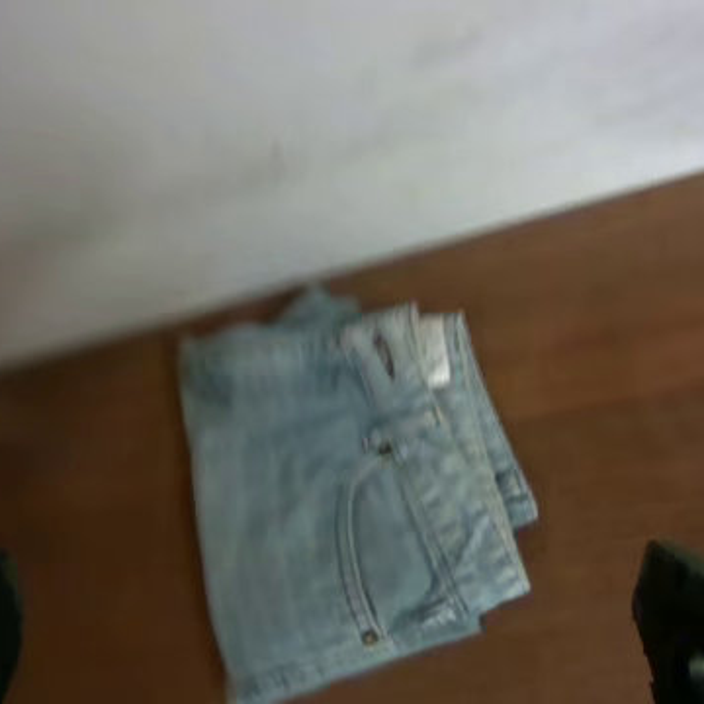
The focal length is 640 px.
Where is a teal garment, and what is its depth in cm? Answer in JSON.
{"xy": [362, 491], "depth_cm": 40.6}
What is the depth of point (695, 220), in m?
0.44
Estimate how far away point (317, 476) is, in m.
0.41
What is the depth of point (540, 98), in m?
0.38
